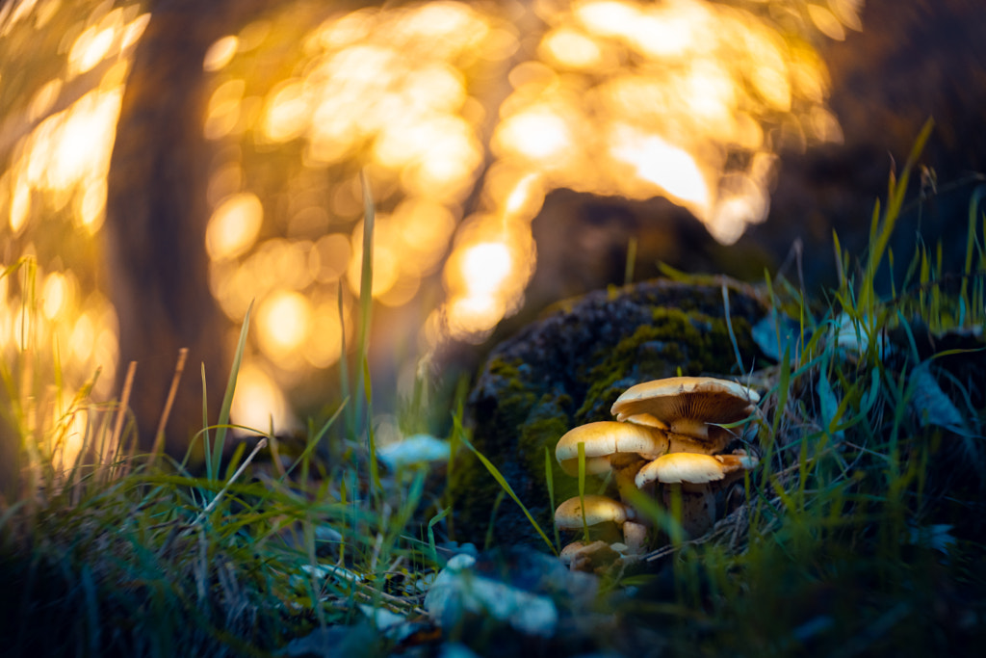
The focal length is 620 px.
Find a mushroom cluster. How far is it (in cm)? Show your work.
Pixel: (658, 456)
Edge pixels: (556, 523), (754, 391)
Size in the image = sqrt((754 - 556)**2 + (523 - 391)**2) = 238 px
True size ~ 9.6 cm
Depth = focal length * true size / size in the image = 620 * 9.6 / 238 = 25.0 cm
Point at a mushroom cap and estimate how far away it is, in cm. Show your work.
Pixel: (687, 401)
Edge pixels: (614, 403), (758, 399)
Size in the image = sqrt((758 - 614)**2 + (403 - 399)**2) = 144 px
True size ~ 5.7 cm
Depth = focal length * true size / size in the image = 620 * 5.7 / 144 = 24.5 cm
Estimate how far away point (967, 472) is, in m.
0.22
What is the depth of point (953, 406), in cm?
23.6
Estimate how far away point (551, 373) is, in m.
0.37
